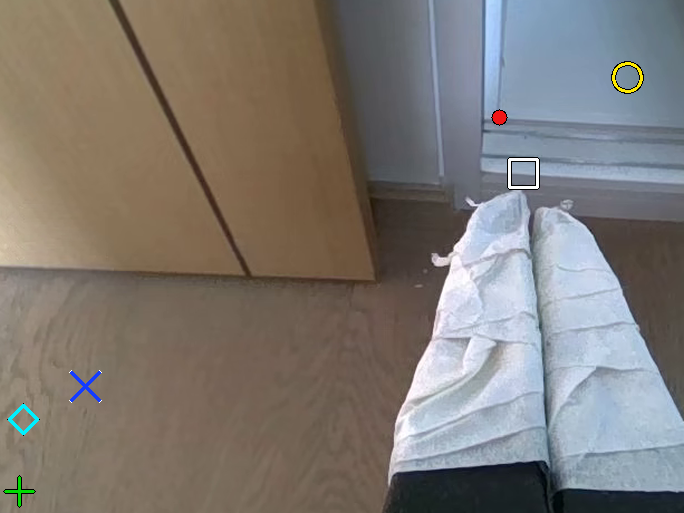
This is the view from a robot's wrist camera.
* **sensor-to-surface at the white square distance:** 0.848 m
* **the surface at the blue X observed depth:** 0.848 m
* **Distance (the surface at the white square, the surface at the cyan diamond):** 0.620 m
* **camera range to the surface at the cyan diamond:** 0.838 m
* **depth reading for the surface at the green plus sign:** 0.794 m
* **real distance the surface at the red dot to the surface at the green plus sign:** 0.674 m
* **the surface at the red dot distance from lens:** 0.894 m
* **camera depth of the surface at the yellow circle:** 0.908 m
